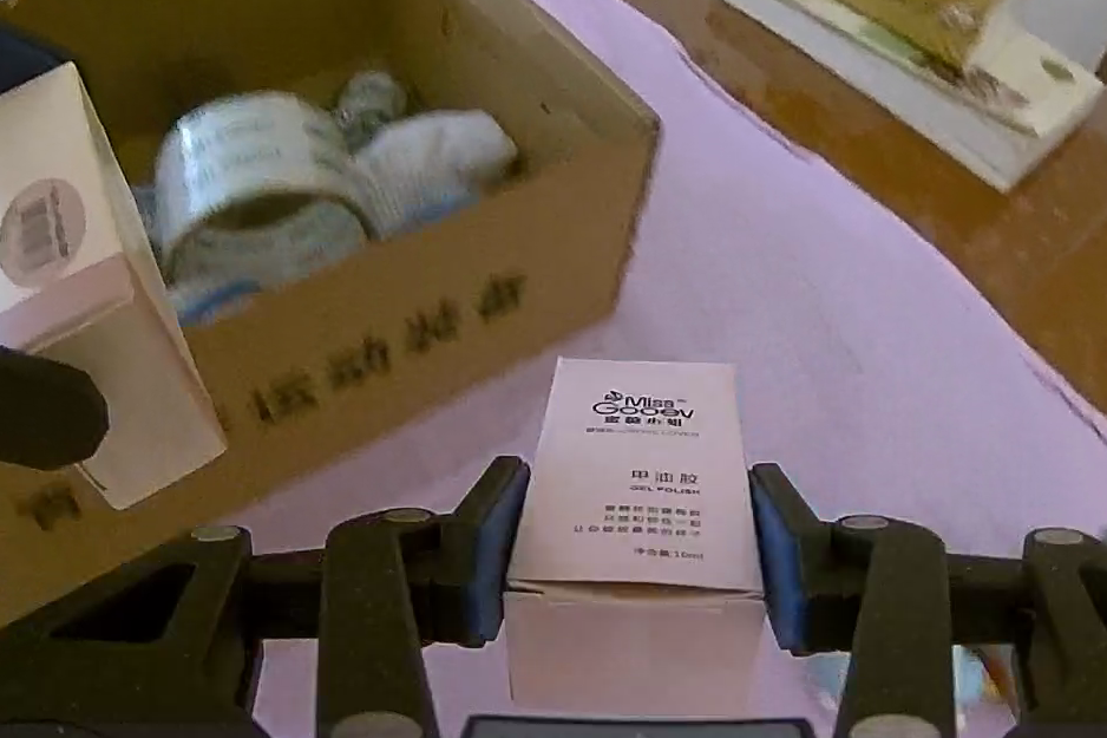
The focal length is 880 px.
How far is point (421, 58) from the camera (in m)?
0.41
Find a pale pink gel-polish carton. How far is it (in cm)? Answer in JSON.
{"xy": [639, 507], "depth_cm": 13.2}
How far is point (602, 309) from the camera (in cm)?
36.2
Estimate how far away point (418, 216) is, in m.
0.35
